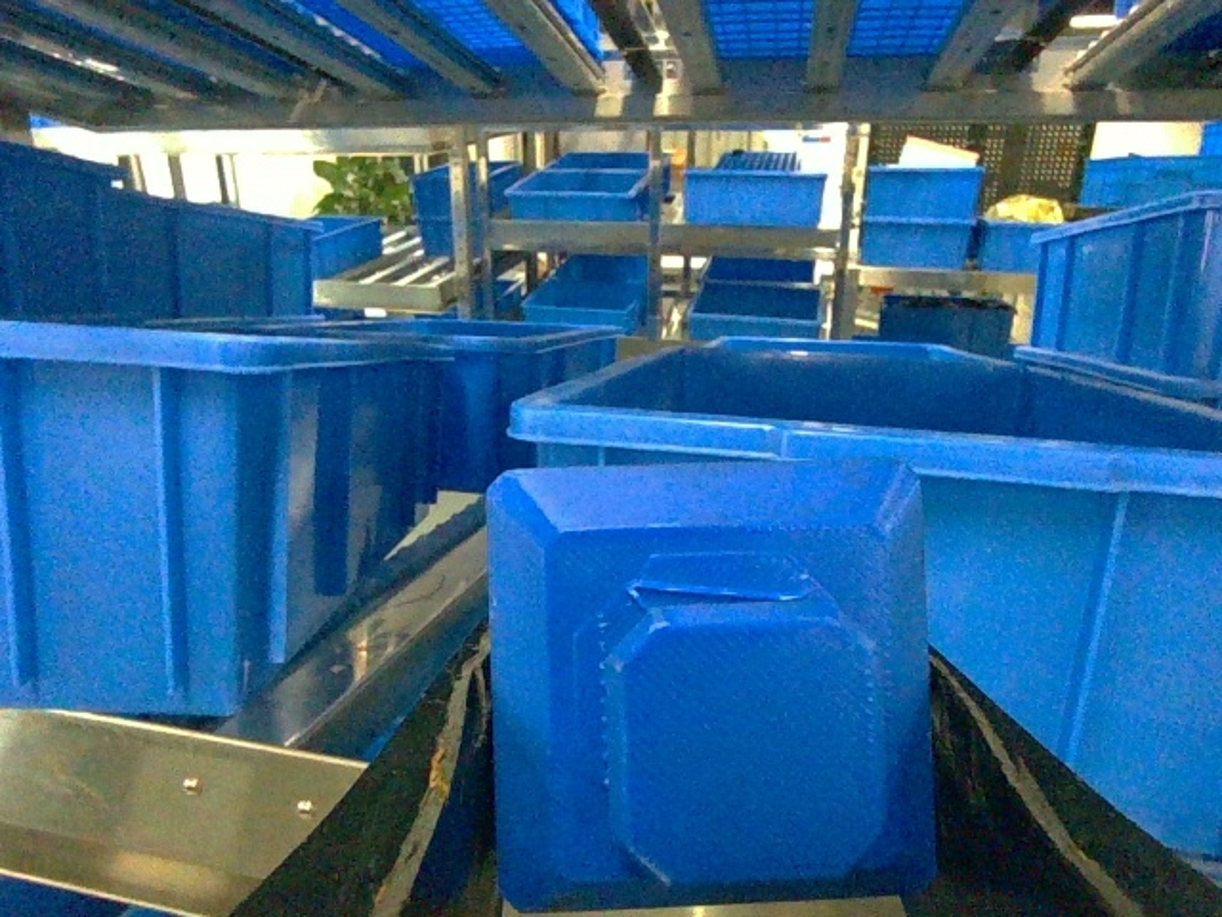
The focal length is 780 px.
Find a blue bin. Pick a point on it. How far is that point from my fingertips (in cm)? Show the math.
Where the fingertips would meet: pixel (696, 651), depth ≈ 10.0 cm
Blue bin: pixel (711, 650), depth ≈ 6.7 cm
Forward = object depth − fingertip depth = 6.7 − 10.0 = -3.3 cm
Right of the fingertips ≈ -0.2 cm
Down from the fingertips ≈ -0.8 cm
Distance = √(forward² + right² + down²) = √((-3.3)² + (-0.2)² + (-0.8)²) = 3.4 cm
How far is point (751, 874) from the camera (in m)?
0.070
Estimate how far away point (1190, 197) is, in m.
0.670
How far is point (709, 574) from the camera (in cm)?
7.0
